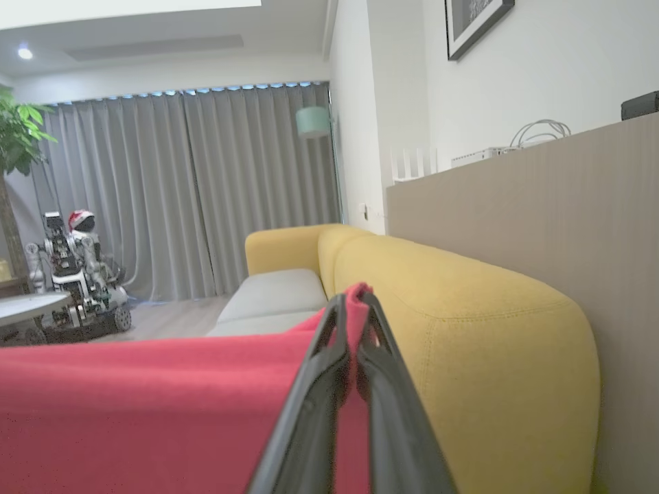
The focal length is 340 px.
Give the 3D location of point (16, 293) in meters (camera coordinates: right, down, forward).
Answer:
(-2.135, 0.322, 2.356)

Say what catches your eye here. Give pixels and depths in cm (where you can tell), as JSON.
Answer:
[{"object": "garment", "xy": [115, 412]}, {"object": "yellow backrest", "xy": [458, 329], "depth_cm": 45.8}]

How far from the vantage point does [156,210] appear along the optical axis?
3.266 meters

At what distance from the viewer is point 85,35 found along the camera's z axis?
8.404ft

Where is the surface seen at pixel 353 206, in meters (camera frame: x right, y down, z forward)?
(0.193, -0.317, 2.653)

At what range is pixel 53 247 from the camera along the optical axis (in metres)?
2.295

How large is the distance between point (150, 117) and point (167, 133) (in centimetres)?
20.2

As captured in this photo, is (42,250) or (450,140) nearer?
(450,140)

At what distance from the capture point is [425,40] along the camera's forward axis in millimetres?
1624

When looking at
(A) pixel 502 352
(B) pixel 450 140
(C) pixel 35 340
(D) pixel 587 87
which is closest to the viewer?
(A) pixel 502 352

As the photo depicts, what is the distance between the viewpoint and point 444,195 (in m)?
1.028

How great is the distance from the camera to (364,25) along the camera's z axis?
5.601ft

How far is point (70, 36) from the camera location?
8.354ft

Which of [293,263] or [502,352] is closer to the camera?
[502,352]

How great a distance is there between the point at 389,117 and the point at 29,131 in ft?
8.544

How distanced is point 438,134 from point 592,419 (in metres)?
1.413

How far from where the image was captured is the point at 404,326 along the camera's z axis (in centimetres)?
52.4

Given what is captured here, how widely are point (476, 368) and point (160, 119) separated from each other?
11.603 feet
